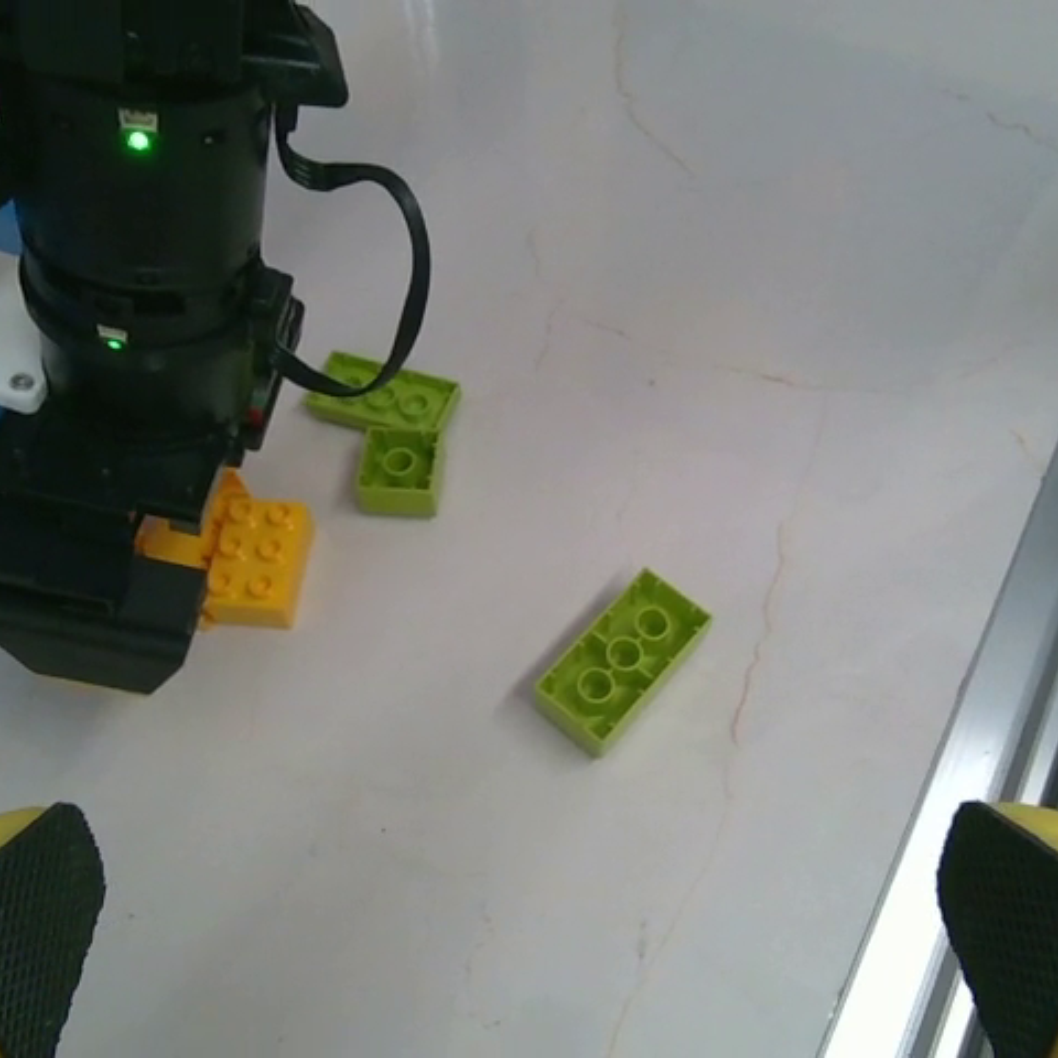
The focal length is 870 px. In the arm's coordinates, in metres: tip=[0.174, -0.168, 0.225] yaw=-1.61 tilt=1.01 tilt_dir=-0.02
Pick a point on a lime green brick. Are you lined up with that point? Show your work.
Lime green brick: at (624, 657)
Going straight down, the gripper lands at: (544, 992)
Gap right in the image ≈ 0.033 m
Gap up in the image ≈ 0.107 m
Image right, in the arm's axes = (cos(yaw), sin(yaw)) = (cos(-1.61), sin(-1.61)) = (-0.039, -0.999)
Image up, in the arm's axes = (-sin(yaw), cos(yaw)) = (0.999, -0.039)
Move = gap right × image right + gap up × image up = 0.033 × (-0.039, -0.999) + 0.107 × (0.999, -0.039) = (0.106, -0.037) m
Goal = tip + move = (0.174, -0.168) + (0.106, -0.037) = (0.280, -0.205) m
Distance to move = √(0.106² + (-0.037)²) = 0.112 m
Lined up (within 0.02 m)? 0.112 ≥ 0.02, so no
